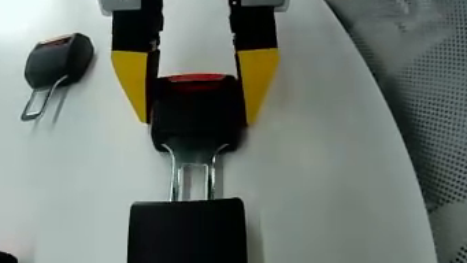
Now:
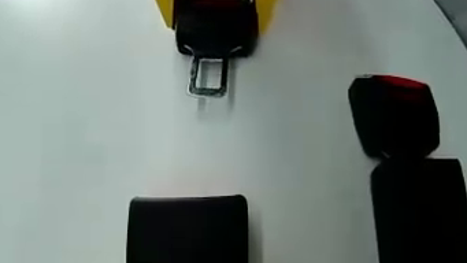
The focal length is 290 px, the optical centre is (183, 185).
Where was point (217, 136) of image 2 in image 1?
[22, 197]
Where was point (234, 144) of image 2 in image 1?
[32, 203]
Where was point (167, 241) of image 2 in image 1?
moved
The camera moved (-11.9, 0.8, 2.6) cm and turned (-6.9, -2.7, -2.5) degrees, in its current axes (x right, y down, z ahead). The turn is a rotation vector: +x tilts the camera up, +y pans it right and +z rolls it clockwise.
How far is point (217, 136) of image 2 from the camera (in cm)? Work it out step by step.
Same point in image 1: (22, 197)
Lens distortion: too large to triangulate
Depth by eye: about 15.5 cm
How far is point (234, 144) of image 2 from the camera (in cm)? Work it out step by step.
Same point in image 1: (32, 203)
Lens distortion: too large to triangulate
Depth by eye: about 15.2 cm
